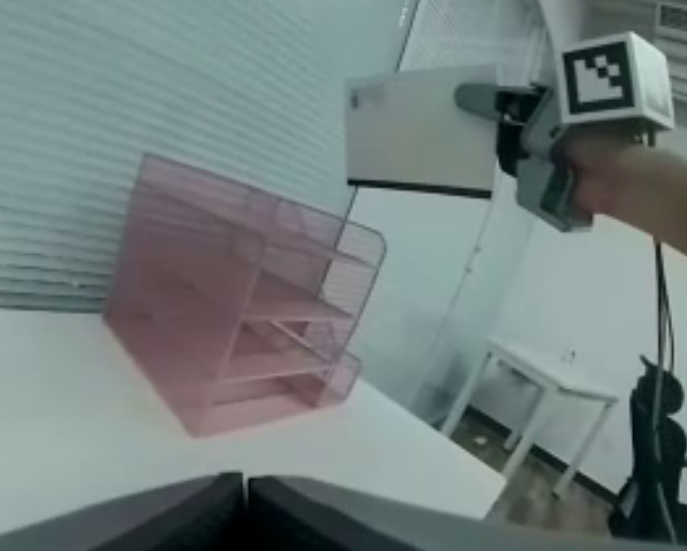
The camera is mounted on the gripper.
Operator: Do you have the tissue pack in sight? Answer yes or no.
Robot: No
Operator: Does this frame include the held notebook? Answer yes or no.
Robot: Yes
Operator: Is the distance from the camera to the spot at <549, 312> smaller than the distance from the camera to the spot at <147, 191>? Answer yes or no.
Robot: No
Operator: Please determine how far apart the spot at <288, 453> and the spot at <599, 181> are. A rough figure will do.
Robot: Around 432 mm.
Operator: The organizer located at <236, 293> is how far from the camera? A rough figure will do. Not visible? Then just say "N/A".
Robot: 388 mm.
